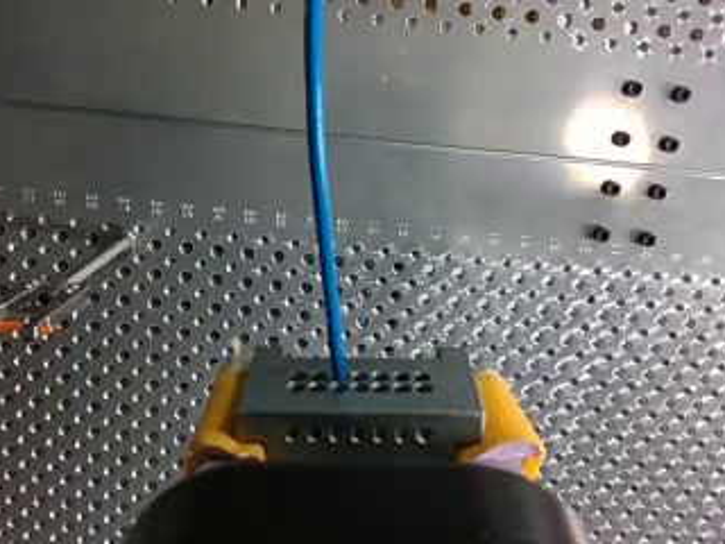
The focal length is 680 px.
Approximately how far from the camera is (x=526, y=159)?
43.3 cm

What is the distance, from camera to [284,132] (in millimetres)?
427

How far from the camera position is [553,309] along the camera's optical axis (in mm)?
461

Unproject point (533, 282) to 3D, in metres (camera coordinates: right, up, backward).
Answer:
(0.114, -0.007, -0.455)

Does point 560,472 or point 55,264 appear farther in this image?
point 560,472

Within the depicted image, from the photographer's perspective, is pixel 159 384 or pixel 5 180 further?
pixel 159 384

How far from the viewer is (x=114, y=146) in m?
0.425

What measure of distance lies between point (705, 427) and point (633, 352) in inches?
3.21

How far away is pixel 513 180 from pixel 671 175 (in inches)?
3.93

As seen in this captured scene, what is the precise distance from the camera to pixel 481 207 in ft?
1.446

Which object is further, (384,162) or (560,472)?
(560,472)

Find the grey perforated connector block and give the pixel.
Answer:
(361,395)

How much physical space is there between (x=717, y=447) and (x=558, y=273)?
0.181 meters

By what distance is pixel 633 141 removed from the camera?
43.2 cm

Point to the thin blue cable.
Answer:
(322, 205)

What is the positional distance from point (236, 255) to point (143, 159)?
82mm

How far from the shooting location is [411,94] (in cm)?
42.1

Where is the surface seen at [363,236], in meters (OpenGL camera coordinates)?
(0.001, 0.023, -0.444)

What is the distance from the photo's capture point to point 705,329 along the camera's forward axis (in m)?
0.467
